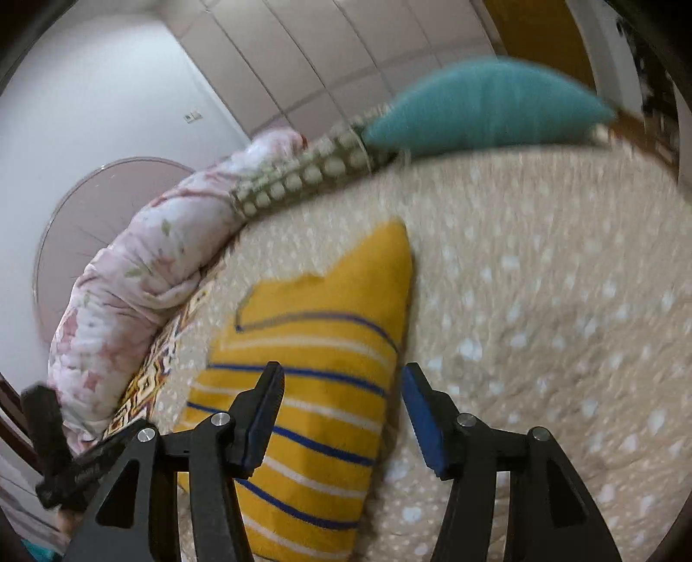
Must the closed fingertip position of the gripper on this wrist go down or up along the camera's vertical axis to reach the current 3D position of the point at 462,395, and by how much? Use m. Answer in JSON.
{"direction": "down", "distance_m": 0.031}

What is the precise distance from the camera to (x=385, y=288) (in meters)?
0.201

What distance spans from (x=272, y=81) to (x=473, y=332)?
231.3 centimetres

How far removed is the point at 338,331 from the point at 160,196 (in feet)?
2.258

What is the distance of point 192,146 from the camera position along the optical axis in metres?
1.529

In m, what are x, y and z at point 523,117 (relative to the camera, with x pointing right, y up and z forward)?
(0.266, 0.262, 0.250)

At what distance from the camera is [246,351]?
21.2 cm

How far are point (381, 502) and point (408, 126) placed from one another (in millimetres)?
463

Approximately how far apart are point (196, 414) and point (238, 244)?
0.495 metres

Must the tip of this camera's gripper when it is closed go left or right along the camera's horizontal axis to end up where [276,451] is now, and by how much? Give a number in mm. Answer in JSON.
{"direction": "left", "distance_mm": 40}

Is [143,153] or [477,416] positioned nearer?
[477,416]

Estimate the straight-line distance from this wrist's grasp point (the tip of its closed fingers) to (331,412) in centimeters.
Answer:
3.1

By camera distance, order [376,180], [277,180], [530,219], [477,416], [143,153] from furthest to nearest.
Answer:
[143,153] > [277,180] > [376,180] > [530,219] > [477,416]

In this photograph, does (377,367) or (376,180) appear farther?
(376,180)

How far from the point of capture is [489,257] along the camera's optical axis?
22.6 centimetres

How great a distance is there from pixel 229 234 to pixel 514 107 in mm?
711

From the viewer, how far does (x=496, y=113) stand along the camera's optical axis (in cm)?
27.2

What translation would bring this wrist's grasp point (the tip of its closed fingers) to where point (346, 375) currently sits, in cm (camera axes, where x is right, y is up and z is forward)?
(0.2, -1.0, 2.3)

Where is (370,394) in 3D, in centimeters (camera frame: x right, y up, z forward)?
(1.7, -5.8, 15.0)

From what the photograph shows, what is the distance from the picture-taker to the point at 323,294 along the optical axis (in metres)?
0.206

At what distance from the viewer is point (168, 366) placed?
1.326ft

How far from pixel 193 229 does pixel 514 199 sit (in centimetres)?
64.8

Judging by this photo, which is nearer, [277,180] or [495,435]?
[495,435]

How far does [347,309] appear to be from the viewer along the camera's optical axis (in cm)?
18.2

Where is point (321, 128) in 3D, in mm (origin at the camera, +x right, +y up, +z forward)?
(-162, 1370, 1849)

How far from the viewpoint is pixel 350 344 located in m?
0.163

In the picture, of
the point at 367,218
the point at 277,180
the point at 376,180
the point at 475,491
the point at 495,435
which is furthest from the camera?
the point at 277,180
